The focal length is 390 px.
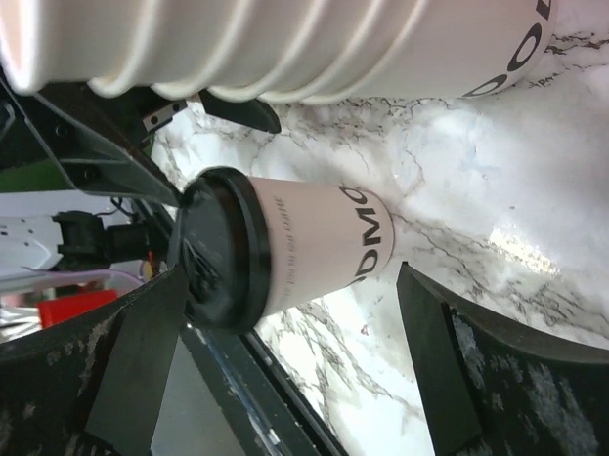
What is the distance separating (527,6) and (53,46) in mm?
155

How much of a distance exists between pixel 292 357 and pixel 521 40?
30.1 cm

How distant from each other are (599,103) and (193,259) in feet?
0.658

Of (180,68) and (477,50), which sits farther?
(477,50)

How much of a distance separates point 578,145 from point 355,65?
12.2 cm

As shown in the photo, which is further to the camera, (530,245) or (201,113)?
(201,113)

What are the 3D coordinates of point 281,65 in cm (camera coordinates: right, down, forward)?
(-0.6, -4.1, 9.6)

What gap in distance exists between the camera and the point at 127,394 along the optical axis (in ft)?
0.332

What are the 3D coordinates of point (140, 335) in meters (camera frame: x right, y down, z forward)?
(-0.047, 0.031, 0.109)

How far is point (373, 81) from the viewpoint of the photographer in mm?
119

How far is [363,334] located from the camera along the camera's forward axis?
282 millimetres

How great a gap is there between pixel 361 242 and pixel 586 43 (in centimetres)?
13.7

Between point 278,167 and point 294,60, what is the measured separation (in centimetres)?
25.1

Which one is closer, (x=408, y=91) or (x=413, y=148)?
(x=408, y=91)

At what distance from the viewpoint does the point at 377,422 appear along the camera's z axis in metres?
0.279

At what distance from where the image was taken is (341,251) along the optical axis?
8.25 inches

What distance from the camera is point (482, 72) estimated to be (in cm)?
15.0

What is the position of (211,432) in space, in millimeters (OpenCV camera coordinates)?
(-128, 283, 528)

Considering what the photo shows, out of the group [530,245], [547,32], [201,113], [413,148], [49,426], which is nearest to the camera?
[49,426]

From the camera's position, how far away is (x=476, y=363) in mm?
82

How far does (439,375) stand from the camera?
0.105m

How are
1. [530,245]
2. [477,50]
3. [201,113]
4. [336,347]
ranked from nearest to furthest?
[477,50], [530,245], [336,347], [201,113]

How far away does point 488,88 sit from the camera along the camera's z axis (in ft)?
0.559
